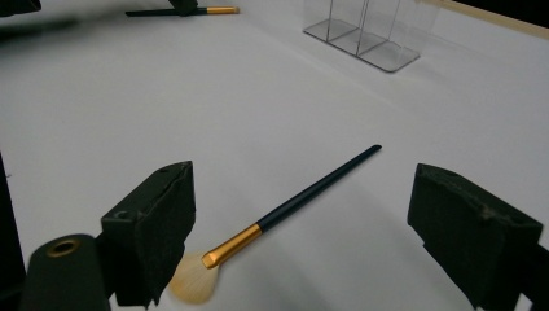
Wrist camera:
Of the pair the surface at 409,172 and the organizer at 363,33, the one farther out is the organizer at 363,33.
When the surface at 420,200 and the surface at 30,92 are compared by camera distance, the farther is the surface at 30,92.
With the surface at 57,175 set to zero depth, the surface at 481,27 sits at 0.13 m.
The depth of the surface at 39,195 is 0.19 m.
The scene depth at the surface at 45,197 is 0.19 m.
distance from the organizer at 363,33 to the surface at 57,175 is roughly 0.28 m
